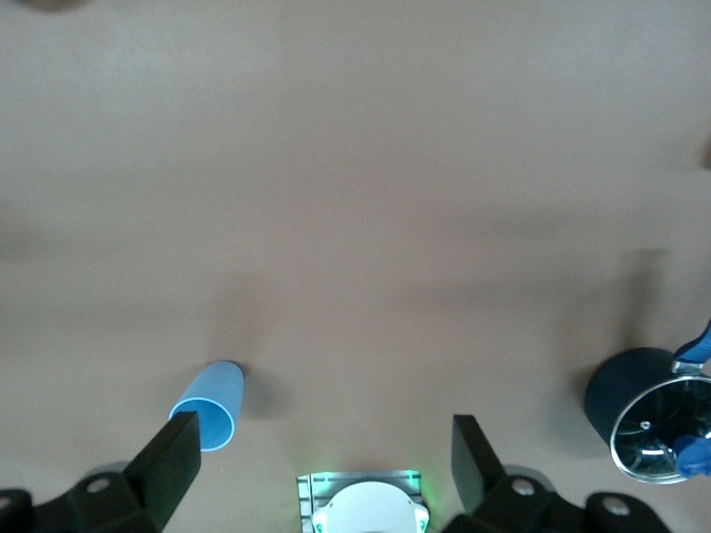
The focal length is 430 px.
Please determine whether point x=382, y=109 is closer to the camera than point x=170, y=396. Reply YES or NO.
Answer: YES
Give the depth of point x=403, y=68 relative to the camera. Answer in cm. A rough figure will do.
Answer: 48 cm
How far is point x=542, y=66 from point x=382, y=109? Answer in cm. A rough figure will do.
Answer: 19 cm
